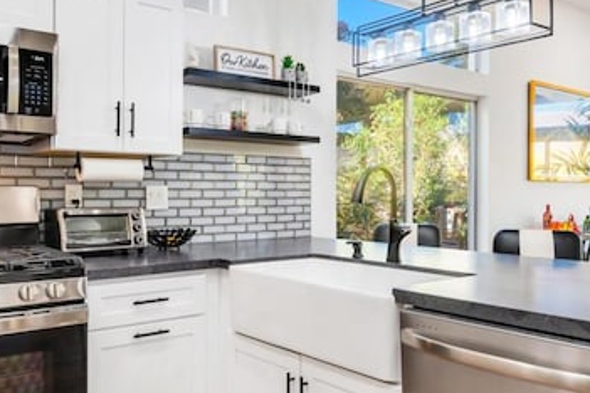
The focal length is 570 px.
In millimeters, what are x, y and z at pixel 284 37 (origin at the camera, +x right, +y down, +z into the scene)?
(-75, -985, 3553)

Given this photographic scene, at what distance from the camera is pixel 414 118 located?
15.0 ft

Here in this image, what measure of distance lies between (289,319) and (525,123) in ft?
13.7

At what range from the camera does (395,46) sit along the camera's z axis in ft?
9.19

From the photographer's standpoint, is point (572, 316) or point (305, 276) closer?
point (572, 316)

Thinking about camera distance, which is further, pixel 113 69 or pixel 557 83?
pixel 557 83

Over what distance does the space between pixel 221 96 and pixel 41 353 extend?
5.91 feet

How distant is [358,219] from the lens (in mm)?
4091

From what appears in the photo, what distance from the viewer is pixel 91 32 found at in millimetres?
2369

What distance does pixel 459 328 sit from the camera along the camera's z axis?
1.59 meters

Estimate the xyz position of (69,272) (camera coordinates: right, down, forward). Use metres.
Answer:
(-0.80, 0.27, 1.92)

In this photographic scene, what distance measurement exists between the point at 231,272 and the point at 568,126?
4903 millimetres

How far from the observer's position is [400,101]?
4477mm

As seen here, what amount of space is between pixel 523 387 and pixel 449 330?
0.73ft

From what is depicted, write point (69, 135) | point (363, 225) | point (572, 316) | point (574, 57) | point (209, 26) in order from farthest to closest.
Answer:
point (574, 57)
point (363, 225)
point (209, 26)
point (69, 135)
point (572, 316)

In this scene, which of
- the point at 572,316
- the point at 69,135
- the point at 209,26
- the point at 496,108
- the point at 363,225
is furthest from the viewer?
the point at 496,108

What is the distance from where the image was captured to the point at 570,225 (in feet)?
18.9

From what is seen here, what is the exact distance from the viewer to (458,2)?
2549 millimetres

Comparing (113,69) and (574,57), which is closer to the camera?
(113,69)

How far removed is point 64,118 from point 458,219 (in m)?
3.66

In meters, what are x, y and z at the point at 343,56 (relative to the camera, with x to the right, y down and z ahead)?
(0.31, -0.94, 3.88)

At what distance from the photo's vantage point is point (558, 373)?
4.58ft

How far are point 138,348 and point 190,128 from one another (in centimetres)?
115
